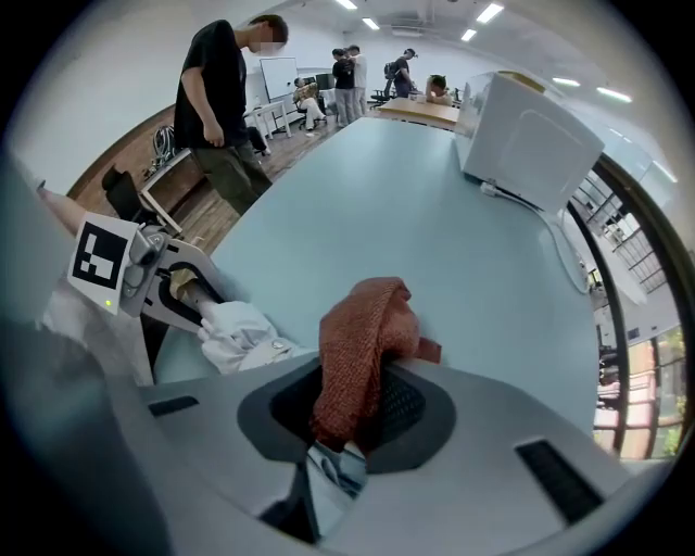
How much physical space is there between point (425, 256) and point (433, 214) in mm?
102

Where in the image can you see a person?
(223, 102)

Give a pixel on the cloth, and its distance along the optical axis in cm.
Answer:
(364, 349), 8.1 cm

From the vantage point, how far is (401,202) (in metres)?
0.287

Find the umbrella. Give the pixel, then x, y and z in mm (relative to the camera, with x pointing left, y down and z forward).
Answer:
[239, 332], at (98, 53, 124)

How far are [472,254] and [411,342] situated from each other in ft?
0.704

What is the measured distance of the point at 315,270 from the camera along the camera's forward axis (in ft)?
0.735

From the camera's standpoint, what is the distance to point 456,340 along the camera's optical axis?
168 mm

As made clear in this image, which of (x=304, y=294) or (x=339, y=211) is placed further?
(x=339, y=211)

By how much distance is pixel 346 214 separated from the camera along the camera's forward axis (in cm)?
27.6

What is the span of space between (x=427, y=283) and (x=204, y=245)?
2.131 m

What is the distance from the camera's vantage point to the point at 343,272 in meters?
0.221

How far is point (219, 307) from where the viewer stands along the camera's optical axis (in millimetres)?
143

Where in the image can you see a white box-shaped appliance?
(527, 135)

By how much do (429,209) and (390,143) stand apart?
338 millimetres

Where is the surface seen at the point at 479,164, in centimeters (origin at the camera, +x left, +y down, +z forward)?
(-29.4, -24.8, 27.7)

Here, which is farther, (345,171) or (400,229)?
(345,171)

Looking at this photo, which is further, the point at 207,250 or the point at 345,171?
the point at 207,250

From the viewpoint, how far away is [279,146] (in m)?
2.609

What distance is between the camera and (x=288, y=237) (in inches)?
10.16

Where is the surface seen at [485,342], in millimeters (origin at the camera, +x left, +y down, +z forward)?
(-169, 87, 162)
